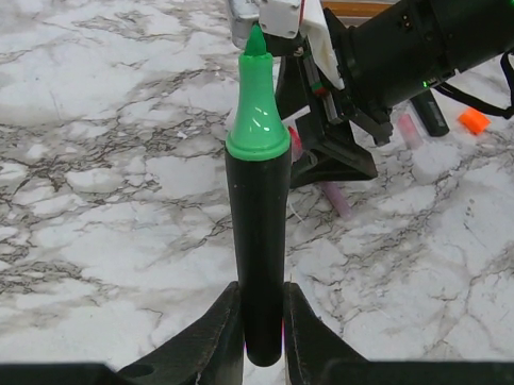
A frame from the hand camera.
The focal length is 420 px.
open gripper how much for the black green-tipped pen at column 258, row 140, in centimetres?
1.4 centimetres
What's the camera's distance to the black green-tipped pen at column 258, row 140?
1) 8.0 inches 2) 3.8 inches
2
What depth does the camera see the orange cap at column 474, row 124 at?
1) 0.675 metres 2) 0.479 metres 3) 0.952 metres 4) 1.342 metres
2
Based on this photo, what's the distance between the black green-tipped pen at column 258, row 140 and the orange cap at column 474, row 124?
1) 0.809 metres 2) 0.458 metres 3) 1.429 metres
2
